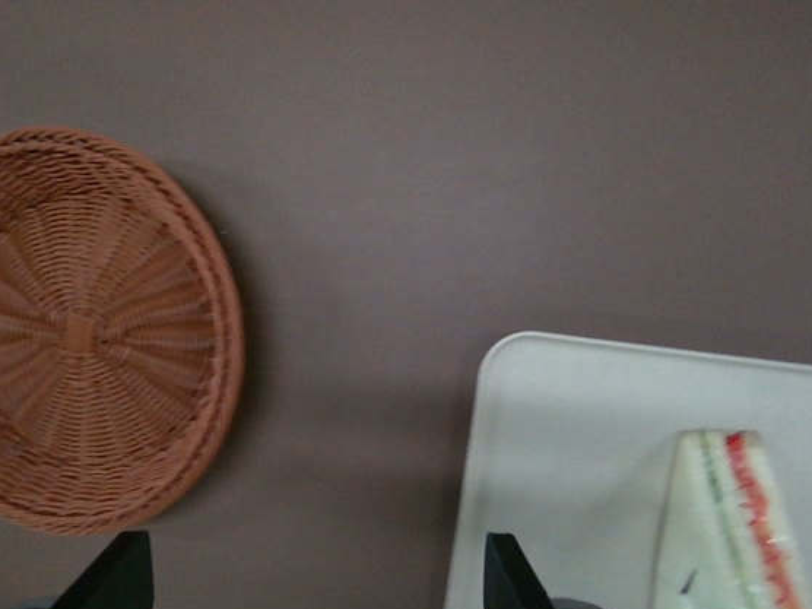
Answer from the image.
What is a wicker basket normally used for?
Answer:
Holding or serving items
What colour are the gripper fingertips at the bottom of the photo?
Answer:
The gripper fingertips are black.
Estimate how far the triangular sandwich at [742, 546] sits to the left or right of the gripper tips. I need it in inches.
Answer:
9.2 inches to the right.
What lateral offset do the fingertips have to make up to be aligned with the cream tray at [549, 438]? I need it in inches.
Answer:
I'd say 5.7 inches to the right.
Are the gripper fingertips closer than 23 inches to the reddish-brown wicker basket at [62, 364]? True or false?
Answer:
True.
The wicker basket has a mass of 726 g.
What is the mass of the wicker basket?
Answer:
726 g
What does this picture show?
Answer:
A round woven basket and a pale tray holding a wedge-shaped sandwich sit on a plain greyish-brown surface, with dark gripper tips at the bottom edge.
